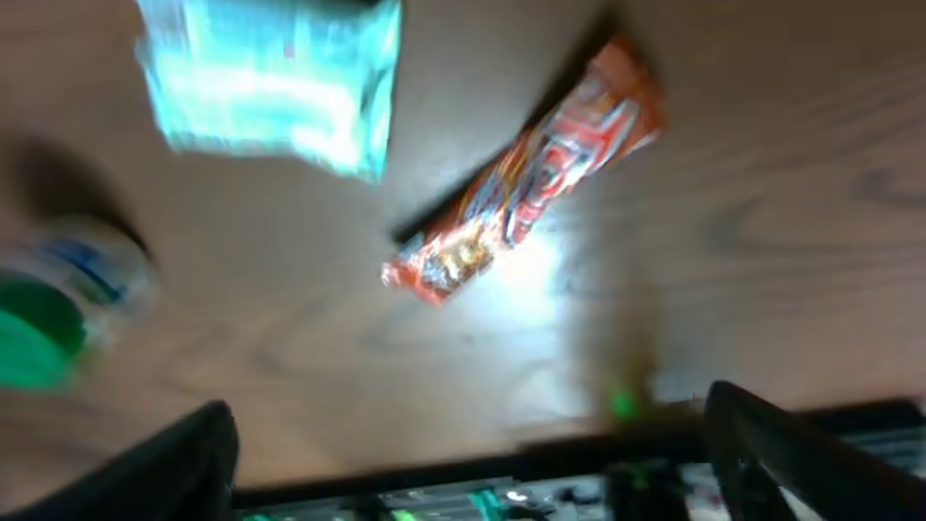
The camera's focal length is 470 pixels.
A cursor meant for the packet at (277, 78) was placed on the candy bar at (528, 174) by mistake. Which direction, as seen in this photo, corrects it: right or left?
left
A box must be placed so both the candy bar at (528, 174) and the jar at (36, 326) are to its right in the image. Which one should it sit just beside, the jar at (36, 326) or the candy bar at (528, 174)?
the jar
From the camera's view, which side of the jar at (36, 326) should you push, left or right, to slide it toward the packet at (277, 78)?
left
